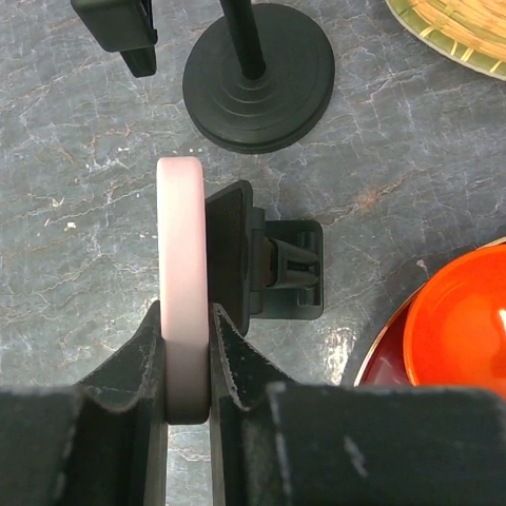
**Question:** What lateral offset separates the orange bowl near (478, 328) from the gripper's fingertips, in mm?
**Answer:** Right by 166 millimetres.

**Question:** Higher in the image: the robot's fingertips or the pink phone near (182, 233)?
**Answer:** The pink phone near (182, 233).

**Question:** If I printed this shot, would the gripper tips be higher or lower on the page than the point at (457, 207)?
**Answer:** Lower.

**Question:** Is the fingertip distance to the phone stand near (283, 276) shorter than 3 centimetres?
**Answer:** No.

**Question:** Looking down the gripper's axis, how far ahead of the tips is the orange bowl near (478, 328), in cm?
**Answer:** Around 3.9 centimetres.

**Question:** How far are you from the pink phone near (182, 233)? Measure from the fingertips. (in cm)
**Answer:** Around 5.3 centimetres.

